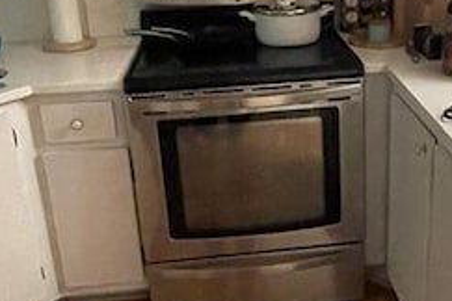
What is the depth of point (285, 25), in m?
2.324
